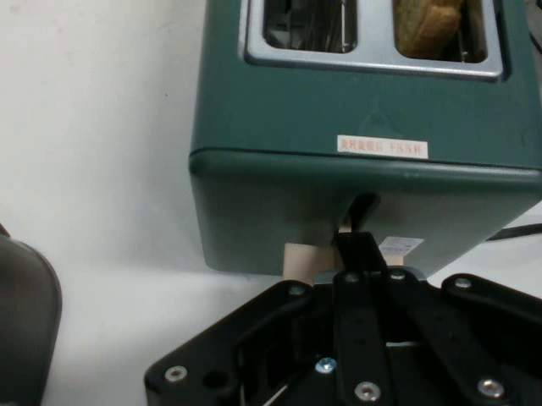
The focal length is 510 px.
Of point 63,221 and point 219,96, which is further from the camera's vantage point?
point 63,221

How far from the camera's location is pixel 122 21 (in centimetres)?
38.2

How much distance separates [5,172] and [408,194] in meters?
0.267

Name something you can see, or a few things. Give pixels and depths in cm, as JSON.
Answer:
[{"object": "toaster", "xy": [340, 102], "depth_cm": 17.3}, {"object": "bread", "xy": [432, 24], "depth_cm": 20.2}, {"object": "beige knob", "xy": [298, 259], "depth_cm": 24.1}]

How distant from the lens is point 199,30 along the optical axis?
0.384m

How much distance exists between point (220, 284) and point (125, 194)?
86 mm

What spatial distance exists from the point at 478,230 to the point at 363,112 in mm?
75

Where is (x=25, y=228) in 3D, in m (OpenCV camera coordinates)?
(-0.150, 0.016, 0.316)

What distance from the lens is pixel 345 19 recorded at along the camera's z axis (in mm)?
201

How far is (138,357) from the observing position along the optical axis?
29.2 centimetres

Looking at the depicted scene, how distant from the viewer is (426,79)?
17.8 centimetres

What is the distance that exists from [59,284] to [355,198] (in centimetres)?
20.2

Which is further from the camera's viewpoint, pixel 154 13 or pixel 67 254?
pixel 154 13

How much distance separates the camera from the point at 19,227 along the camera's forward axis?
0.316 metres

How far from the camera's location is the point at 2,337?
0.766 ft

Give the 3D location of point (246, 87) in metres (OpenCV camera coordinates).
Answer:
(-0.008, -0.039, 0.173)

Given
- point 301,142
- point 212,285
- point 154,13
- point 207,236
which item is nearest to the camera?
point 301,142

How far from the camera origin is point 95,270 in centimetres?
30.9
